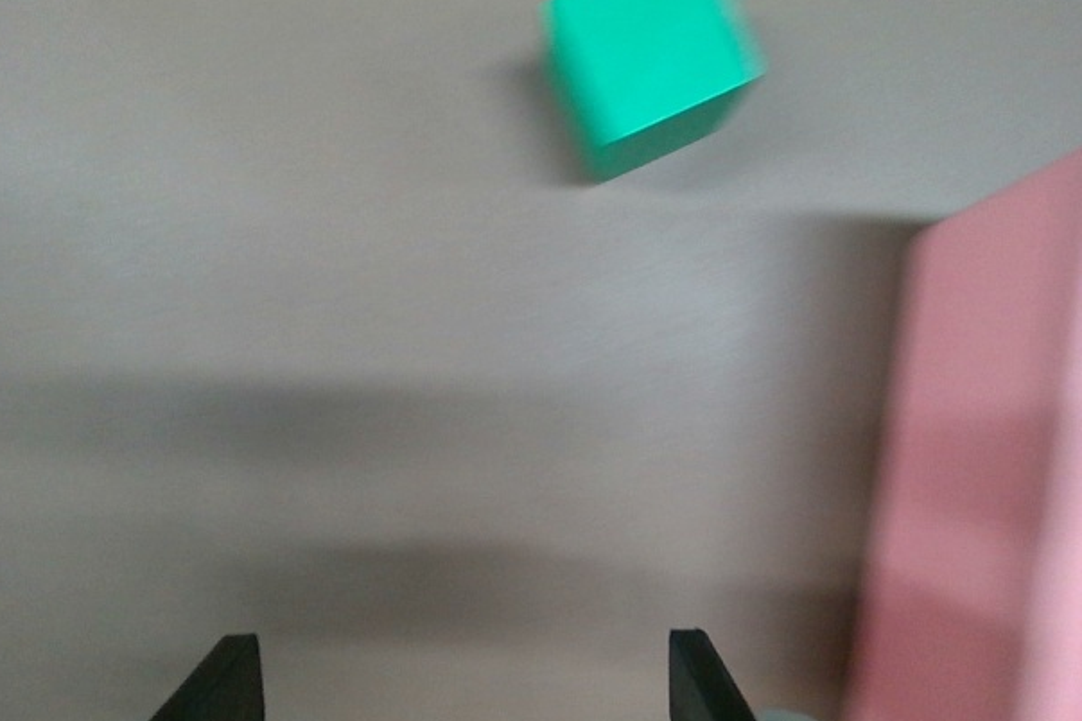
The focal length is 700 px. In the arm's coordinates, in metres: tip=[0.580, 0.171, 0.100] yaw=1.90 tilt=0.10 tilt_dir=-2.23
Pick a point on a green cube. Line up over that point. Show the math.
Green cube: at (654, 52)
Spot straight below the gripper: (496, 540)
Error right in the picture ≈ 0.054 m
Error up in the picture ≈ 0.159 m
Picture right, in the arm's axes = (cos(yaw), sin(yaw)) = (cos(1.90), sin(1.90)) = (-0.323, 0.946)
Picture up, in the arm's axes = (-sin(yaw), cos(yaw)) = (-0.946, -0.323)
Move = error right * picture right + error up * picture up = 0.054 * (-0.323, 0.946) + 0.159 * (-0.946, -0.323) = (-0.168, 0.000) m
Target = tip + move = (0.580, 0.171) + (-0.168, 0.000) = (0.412, 0.171) m
Distance to move = sqrt((-0.168)^2 + 0.000^2) = 0.168 m
Lined up to begin with (within 0.02 m)? 0.168 >= 0.02, so no
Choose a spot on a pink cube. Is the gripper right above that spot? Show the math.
Pink cube: at (968, 644)
Spot straight below the gripper: (496, 540)
Error right in the picture ≈ 0.137 m
Error up in the picture ≈ -0.015 m
Picture right, in the arm's axes = (cos(yaw), sin(yaw)) = (cos(1.90), sin(1.90)) = (-0.323, 0.946)
Picture up, in the arm's axes = (-sin(yaw), cos(yaw)) = (-0.946, -0.323)
Move = error right * picture right + error up * picture up = 0.137 * (-0.323, 0.946) + (-0.015) * (-0.946, -0.323) = (-0.030, 0.134) m
Target = tip + move = (0.580, 0.171) + (-0.030, 0.134) = (0.550, 0.305) m
Distance to move = sqrt((-0.030)^2 + 0.134^2) = 0.137 m
Lined up (within 0.02 m)? 0.137 >= 0.02, so no
